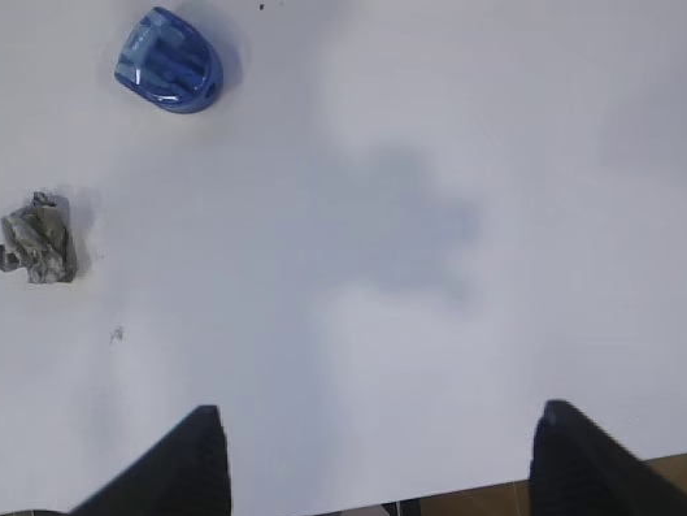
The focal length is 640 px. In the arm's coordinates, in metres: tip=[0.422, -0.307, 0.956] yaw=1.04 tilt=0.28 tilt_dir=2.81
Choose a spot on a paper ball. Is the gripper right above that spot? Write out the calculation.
Paper ball: pixel (39, 239)
Where the gripper would land: (389, 287)
Gap right in the image ≈ -0.146 m
Gap up in the image ≈ 0.022 m
Image right, in the arm's axes = (cos(yaw), sin(yaw)) = (cos(1.04), sin(1.04)) = (0.506, 0.862)
Image up, in the arm's axes = (-sin(yaw), cos(yaw)) = (-0.862, 0.506)
Move = gap right · image right + gap up · image up = -0.146 · (0.506, 0.862) + 0.022 · (-0.862, 0.506) = (-0.093, -0.115) m
Goal = tip + move = (0.422, -0.307) + (-0.093, -0.115) = (0.329, -0.422) m
Distance to move = √((-0.093)² + (-0.115)²) = 0.148 m
Lined up (within 0.02 m)? 0.148 ≥ 0.02, so no
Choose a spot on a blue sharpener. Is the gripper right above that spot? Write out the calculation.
Blue sharpener: pixel (169, 59)
Where the gripper would land: (389, 287)
Gap right in the image ≈ -0.091 m
Gap up in the image ≈ 0.096 m
Image right, in the arm's axes = (cos(yaw), sin(yaw)) = (cos(1.04), sin(1.04)) = (0.506, 0.862)
Image up, in the arm's axes = (-sin(yaw), cos(yaw)) = (-0.862, 0.506)
Move = gap right · image right + gap up · image up = -0.091 · (0.506, 0.862) + 0.096 · (-0.862, 0.506) = (-0.129, -0.030) m
Goal = tip + move = (0.422, -0.307) + (-0.129, -0.030) = (0.293, -0.337) m
Distance to move = √((-0.129)² + (-0.030)²) = 0.132 m
Lined up (within 0.02 m)? 0.132 ≥ 0.02, so no
